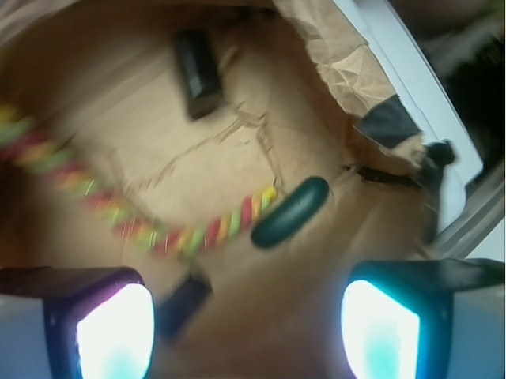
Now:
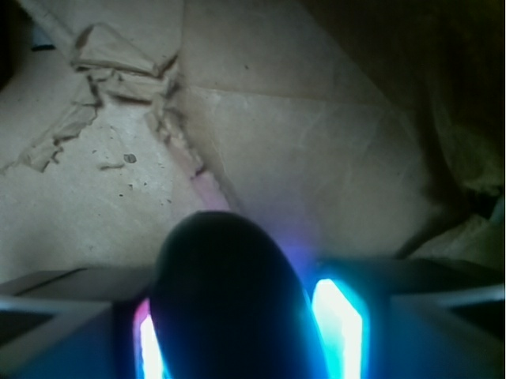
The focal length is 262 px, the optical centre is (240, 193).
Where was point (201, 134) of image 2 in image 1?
[269, 138]
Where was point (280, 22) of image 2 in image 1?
[298, 105]
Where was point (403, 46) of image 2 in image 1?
[339, 117]
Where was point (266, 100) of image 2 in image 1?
[290, 130]
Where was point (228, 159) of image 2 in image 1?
[276, 146]
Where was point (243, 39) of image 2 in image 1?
[286, 110]
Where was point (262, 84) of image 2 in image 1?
[289, 125]
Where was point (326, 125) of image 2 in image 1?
[308, 140]
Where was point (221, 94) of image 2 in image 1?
[277, 126]
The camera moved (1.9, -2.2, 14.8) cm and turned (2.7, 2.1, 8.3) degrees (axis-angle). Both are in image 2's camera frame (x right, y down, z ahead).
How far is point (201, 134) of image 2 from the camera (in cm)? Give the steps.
Same point in image 1: (269, 138)
Lens distortion: small
With the camera's turn undone = (269, 138) rotated by (-2.7, -2.1, -8.3) degrees = (252, 148)
Disparity in x = 252 - 201 = 51 px
Pixels from centre = 252 - 240 = 12 px
Depth = (focal length · move right - pixels from centre · move ahead) / disparity = (262 · 1.9 - 12 · 14.8) / 51 = (497.8 - 177.6) / 51 = 320.2 / 51 = 6.3 cm
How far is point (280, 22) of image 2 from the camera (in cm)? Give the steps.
Same point in image 1: (298, 105)
Lens distortion: too large to triangulate
Estimated depth ≈ 6.5 cm
